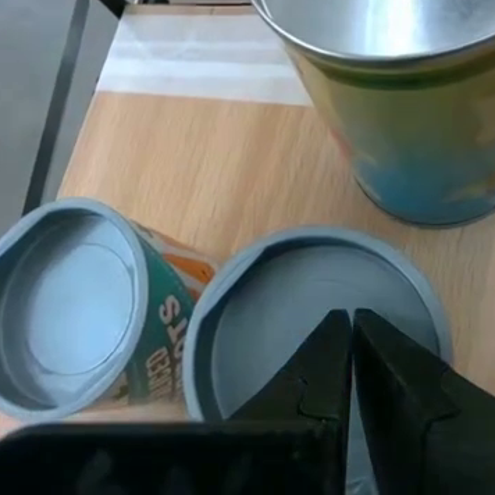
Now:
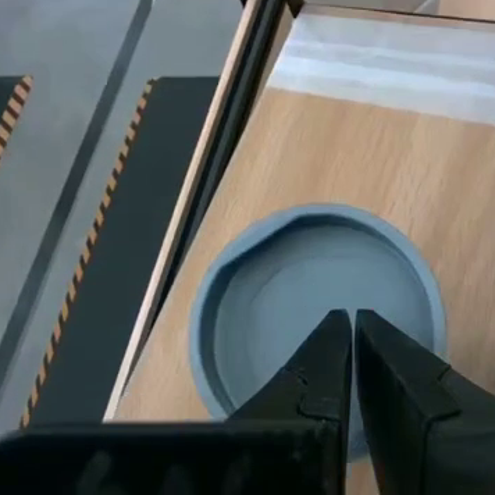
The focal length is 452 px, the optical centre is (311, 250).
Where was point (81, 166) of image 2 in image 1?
[40, 174]
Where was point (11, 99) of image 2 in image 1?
out of view
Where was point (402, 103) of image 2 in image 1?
[207, 92]
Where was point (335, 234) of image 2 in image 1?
[86, 227]
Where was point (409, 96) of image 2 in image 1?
[213, 85]
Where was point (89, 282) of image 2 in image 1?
hidden
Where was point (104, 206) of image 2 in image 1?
hidden
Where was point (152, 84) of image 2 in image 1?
hidden
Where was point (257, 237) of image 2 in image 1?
[17, 239]
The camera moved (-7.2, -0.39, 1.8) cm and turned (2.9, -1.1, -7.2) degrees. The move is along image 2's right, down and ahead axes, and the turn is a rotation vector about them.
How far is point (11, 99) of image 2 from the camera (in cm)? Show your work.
In image 1: out of view, so can't triangulate
Estimated depth: about 182.3 cm
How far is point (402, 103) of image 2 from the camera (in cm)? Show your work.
In image 1: (207, 92)
Lens distortion: small
Corrected for the turn = (207, 92) rotated by (-2.9, 1.1, 7.2) degrees = (236, 107)
Disparity in x = 236 - 402 = -166 px
Pixels from centre = 236 - 311 = -75 px
Depth = (focal length * move right - pixels from centre * move ahead) / disparity = (452 * (-7.2) - (-75) * 1.8) / (-166) = (-3254.4 - (-135)) / (-166) = -3119.4 / (-166) = 18.8 cm
